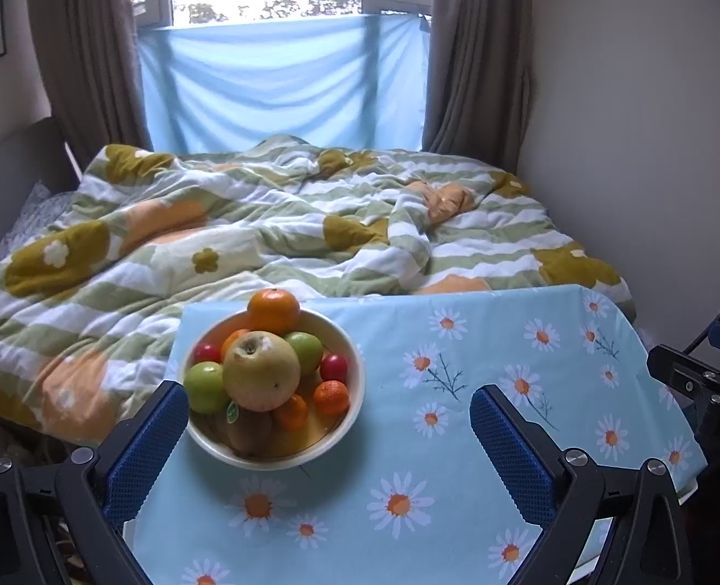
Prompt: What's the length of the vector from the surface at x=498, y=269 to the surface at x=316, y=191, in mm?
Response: 620 mm

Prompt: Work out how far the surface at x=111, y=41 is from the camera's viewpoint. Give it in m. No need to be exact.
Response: 0.75 m

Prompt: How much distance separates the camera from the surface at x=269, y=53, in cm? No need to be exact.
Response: 114 cm

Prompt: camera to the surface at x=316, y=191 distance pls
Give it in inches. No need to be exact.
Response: 41 in

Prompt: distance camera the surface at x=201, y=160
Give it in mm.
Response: 1159 mm

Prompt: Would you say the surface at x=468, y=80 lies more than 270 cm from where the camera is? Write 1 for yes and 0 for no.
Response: 0

